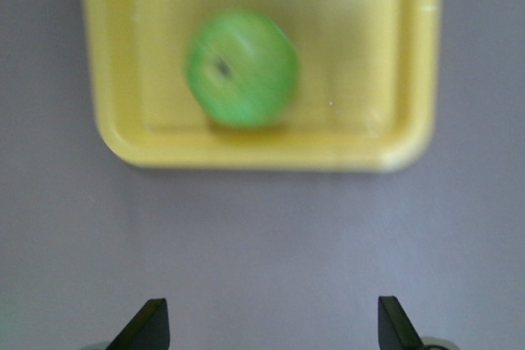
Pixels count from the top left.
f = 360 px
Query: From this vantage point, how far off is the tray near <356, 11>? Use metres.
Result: 0.275
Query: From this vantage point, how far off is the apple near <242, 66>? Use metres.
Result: 0.220
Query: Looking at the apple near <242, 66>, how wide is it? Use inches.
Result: 2.9
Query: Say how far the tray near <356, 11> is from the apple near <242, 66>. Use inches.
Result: 4.5
